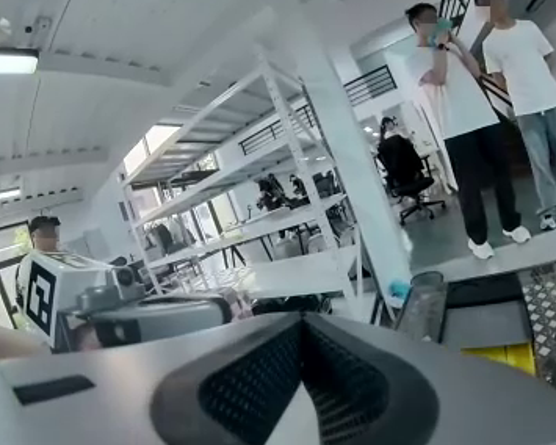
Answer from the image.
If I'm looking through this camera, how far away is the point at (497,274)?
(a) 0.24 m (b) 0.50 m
(b)

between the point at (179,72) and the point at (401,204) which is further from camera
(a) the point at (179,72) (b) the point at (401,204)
(b)

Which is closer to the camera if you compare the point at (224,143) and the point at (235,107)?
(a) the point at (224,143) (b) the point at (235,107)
(b)

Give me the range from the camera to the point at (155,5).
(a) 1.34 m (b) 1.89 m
(a)

